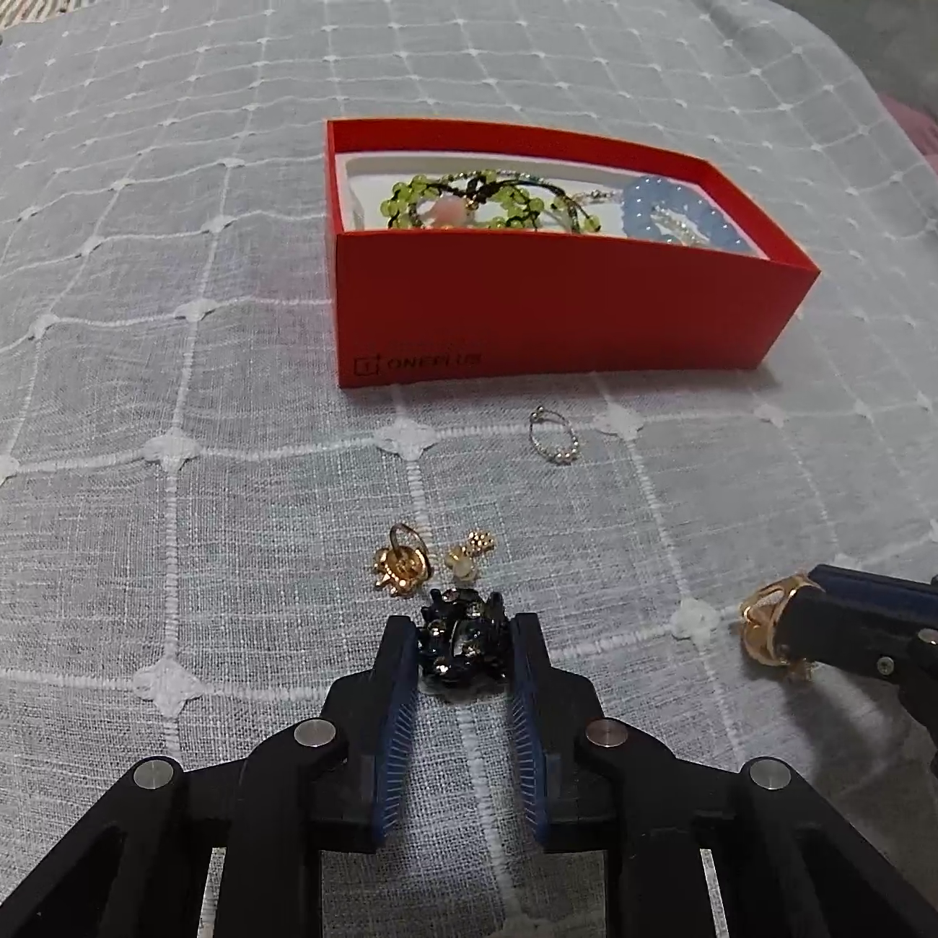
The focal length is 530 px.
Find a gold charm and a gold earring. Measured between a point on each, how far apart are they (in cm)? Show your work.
Gold charm: at (402, 568), depth ≈ 13.4 cm
Gold earring: at (462, 558), depth ≈ 13.9 cm
Gap in the image plane ≈ 1.5 cm
Depth gap = 13.9 − 13.4 = 0.5 cm
Total distance = √(gap in the image plane² + depth gap²) = √(1.5² + 0.5²) = 1.6 cm
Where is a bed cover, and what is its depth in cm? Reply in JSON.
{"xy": [141, 499], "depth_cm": 13.3}
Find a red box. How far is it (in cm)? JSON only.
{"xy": [450, 301], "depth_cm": 14.4}
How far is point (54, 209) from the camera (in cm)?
21.9
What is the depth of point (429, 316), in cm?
14.8
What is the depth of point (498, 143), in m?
0.185
